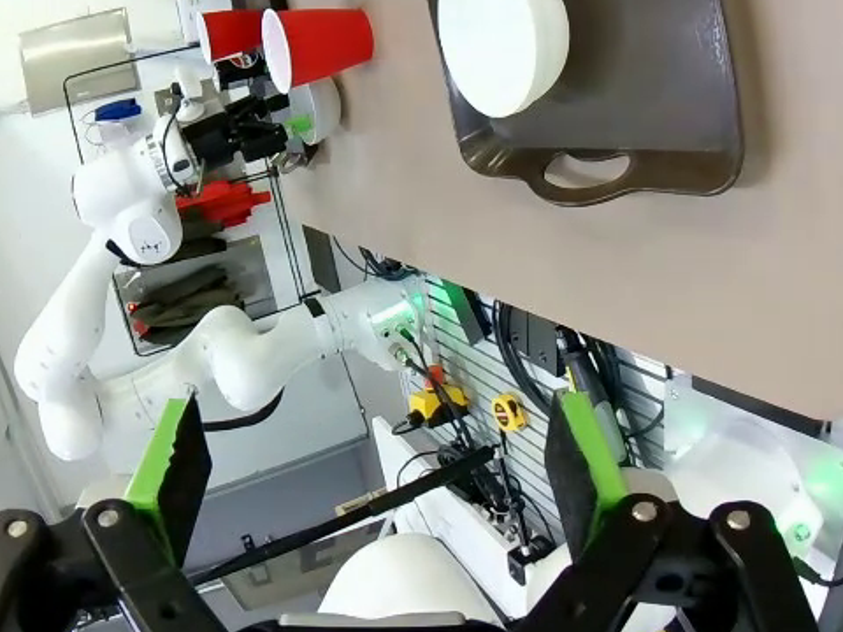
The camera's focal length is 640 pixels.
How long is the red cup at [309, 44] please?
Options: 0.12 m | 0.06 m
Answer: 0.12 m
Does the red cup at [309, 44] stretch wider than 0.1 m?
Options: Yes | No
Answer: No
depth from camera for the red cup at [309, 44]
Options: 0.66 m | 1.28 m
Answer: 0.66 m
